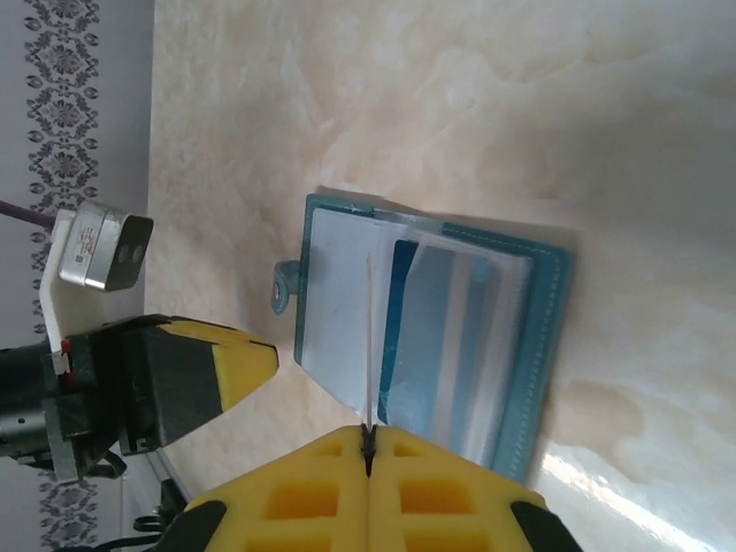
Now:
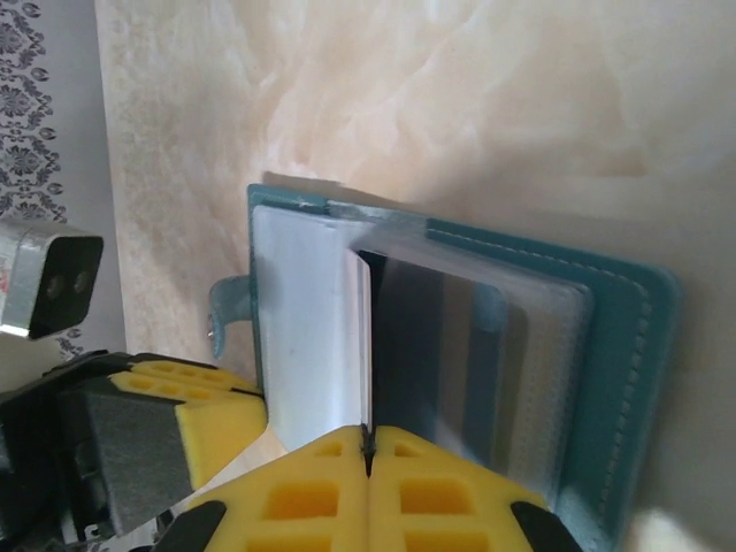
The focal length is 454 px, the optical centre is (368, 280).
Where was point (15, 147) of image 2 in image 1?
[62, 153]
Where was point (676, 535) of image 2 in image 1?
[568, 388]
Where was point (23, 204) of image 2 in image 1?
[62, 203]
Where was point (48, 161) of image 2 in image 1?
[88, 167]
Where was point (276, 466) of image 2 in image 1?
on the gripper
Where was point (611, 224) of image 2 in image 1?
[541, 224]
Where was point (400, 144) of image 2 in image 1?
[424, 175]
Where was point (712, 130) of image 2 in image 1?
[585, 179]
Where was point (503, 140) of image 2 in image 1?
[487, 177]
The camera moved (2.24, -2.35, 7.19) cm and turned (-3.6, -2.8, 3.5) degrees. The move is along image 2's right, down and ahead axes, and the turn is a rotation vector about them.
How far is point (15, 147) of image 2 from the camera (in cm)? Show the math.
In image 1: (62, 153)
Lens distortion: small
Corrected for the turn = (62, 153) rotated by (3.6, 2.8, -3.5) degrees = (80, 144)
Disparity in x = 80 - 15 = 65 px
Pixels from centre = 80 - 368 = -288 px
Depth = (focal length * move right - pixels from centre * move ahead) / disparity = (454 * 2.24 - (-288) * 7.19) / 65 = (1016.96 - (-2070.72)) / 65 = 3087.68 / 65 = 47.5 cm
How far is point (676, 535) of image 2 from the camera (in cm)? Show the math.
In image 1: (568, 388)
Lens distortion: small
Corrected for the turn = (568, 388) rotated by (3.6, 2.8, -3.5) degrees = (598, 347)
Disparity in y = 347 - 535 = -188 px
Pixels from centre = 347 - 280 = 67 px
Depth = (focal length * move down - pixels from centre * move ahead) / disparity = (454 * (-2.35) - 67 * 7.19) / (-188) = (-1066.9 - 481.73) / (-188) = -1548.63 / (-188) = 8.2 cm
